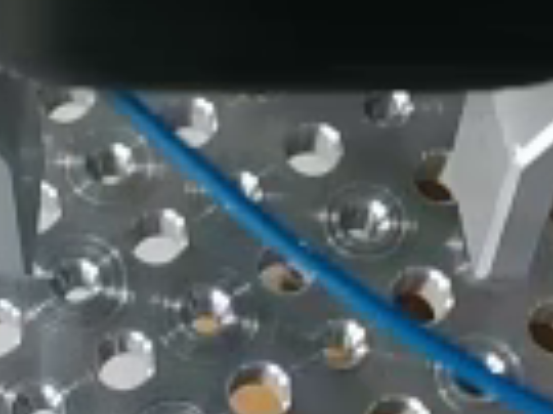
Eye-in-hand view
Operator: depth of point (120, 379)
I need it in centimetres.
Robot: 18.0
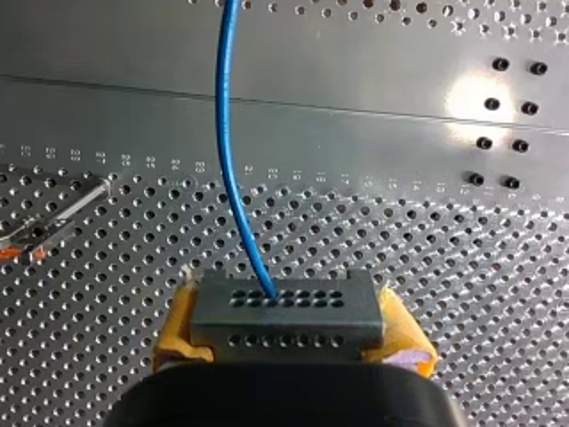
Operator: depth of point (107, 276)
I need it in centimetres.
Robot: 46.3
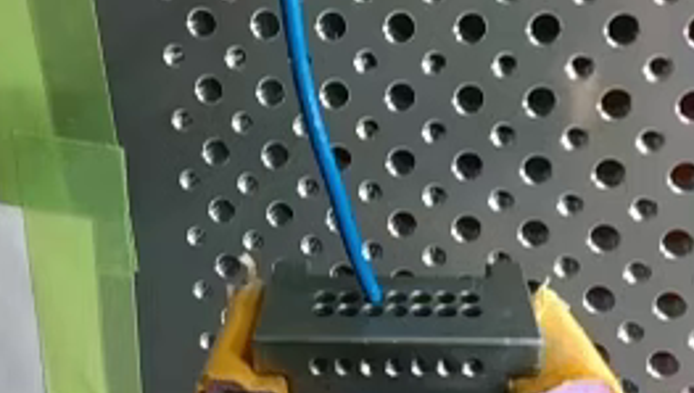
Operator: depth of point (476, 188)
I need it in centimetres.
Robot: 23.4
